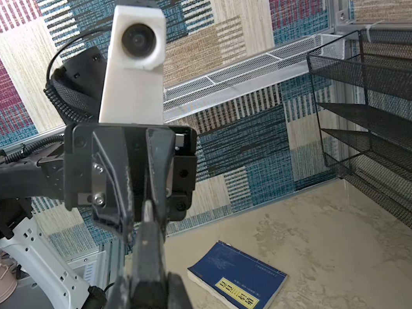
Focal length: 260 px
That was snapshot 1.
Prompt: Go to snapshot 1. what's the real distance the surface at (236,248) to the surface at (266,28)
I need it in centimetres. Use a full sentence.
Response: The distance from the surface at (236,248) to the surface at (266,28) is 53.1 cm.

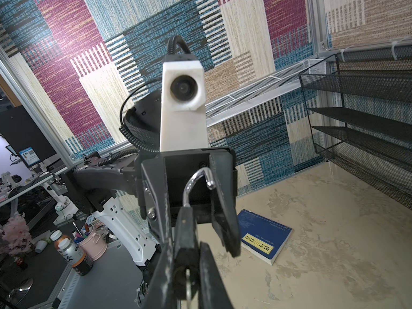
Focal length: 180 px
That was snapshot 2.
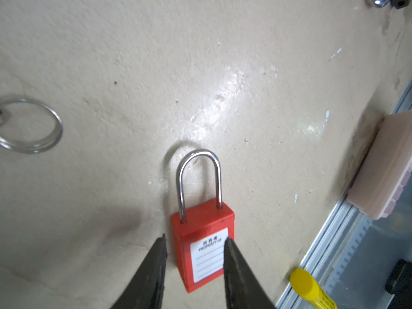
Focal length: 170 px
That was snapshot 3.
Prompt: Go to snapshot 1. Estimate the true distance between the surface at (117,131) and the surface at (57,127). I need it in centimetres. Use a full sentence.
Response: The surface at (117,131) and the surface at (57,127) sit about 59.5 cm from each other.

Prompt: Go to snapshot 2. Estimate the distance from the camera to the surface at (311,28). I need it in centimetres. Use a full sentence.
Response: Relative to the camera, the surface at (311,28) sits at a depth of 67.1 cm.

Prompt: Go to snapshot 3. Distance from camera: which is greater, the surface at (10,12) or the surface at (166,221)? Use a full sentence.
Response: Between the surface at (10,12) and the surface at (166,221), the greater distance from the camera belongs to the surface at (166,221).

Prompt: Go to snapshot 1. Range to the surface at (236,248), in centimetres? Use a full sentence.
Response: The surface at (236,248) appears at a camera distance of 71.3 cm.

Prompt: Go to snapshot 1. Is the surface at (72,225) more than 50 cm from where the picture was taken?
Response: Yes.

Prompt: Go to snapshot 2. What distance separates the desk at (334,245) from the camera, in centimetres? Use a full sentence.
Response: The depth of the desk at (334,245) is 52.7 cm.

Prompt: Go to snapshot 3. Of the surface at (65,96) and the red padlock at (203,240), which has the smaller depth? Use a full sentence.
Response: Comparing the surface at (65,96) and the red padlock at (203,240), the smaller distance from the camera belongs to the surface at (65,96).

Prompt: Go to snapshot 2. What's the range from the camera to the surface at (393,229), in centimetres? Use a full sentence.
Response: The z-distance from the camera to the surface at (393,229) is 51.8 cm.

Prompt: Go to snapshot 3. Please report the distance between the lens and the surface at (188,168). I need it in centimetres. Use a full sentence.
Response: The distance from the camera to the surface at (188,168) is 11.3 cm.

